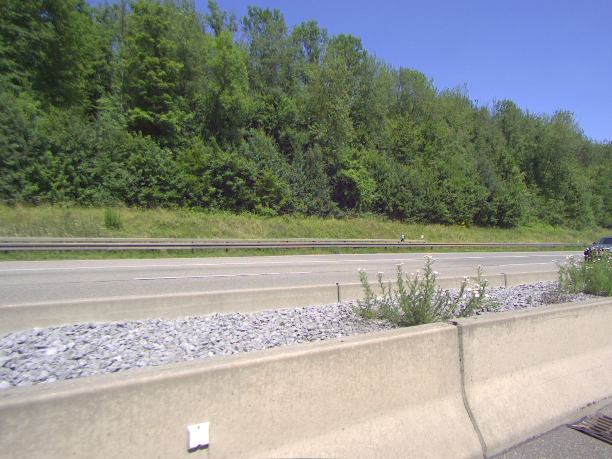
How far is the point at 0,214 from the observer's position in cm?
1917

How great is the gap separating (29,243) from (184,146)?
49.9 feet

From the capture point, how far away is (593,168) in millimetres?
74739

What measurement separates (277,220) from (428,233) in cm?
1624

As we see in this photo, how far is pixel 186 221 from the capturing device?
2446 centimetres

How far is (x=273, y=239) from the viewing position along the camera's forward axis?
2284cm

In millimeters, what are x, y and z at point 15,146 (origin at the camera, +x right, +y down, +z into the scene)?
(-17278, -4755, 22391)

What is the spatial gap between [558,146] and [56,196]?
6861 centimetres

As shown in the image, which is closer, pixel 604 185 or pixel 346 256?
pixel 346 256

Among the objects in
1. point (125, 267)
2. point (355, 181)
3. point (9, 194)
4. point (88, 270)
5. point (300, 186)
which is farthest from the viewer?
point (355, 181)

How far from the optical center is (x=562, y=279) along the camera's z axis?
6.63 m

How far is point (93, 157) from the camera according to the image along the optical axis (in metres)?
24.5

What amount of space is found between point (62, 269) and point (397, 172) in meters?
32.9

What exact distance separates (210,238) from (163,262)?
8894mm

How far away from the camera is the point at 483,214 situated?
45422mm

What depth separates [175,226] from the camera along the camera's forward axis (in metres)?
23.7

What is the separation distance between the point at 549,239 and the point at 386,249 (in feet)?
84.6

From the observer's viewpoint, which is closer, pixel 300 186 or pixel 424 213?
pixel 300 186

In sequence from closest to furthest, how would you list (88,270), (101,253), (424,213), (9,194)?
(88,270), (101,253), (9,194), (424,213)

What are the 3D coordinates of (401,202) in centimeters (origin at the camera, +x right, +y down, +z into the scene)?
(961, -261, 3793)

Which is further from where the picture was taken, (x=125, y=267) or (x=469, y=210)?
(x=469, y=210)

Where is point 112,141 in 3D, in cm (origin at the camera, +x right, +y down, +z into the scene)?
(-1295, -565, 2516)

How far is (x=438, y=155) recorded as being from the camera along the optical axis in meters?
47.8
